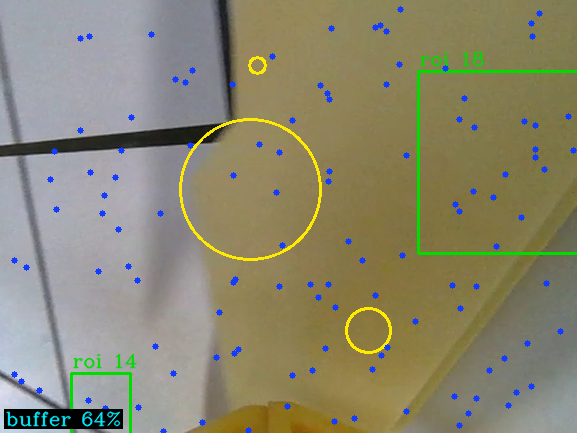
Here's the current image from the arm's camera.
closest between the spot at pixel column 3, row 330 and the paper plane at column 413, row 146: The paper plane at column 413, row 146.
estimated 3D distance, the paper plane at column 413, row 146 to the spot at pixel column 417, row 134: 0.2 centimeters.
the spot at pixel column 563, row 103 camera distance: 7.1 centimeters.
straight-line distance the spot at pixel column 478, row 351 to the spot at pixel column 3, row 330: 20.1 centimeters.
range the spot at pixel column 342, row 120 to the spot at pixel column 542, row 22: 3.3 centimeters.
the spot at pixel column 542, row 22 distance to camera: 7.1 centimeters.
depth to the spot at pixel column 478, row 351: 8.5 centimeters.
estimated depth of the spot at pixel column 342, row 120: 9.2 centimeters.
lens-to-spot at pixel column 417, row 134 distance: 8.4 centimeters.
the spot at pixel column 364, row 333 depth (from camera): 9.6 centimeters.
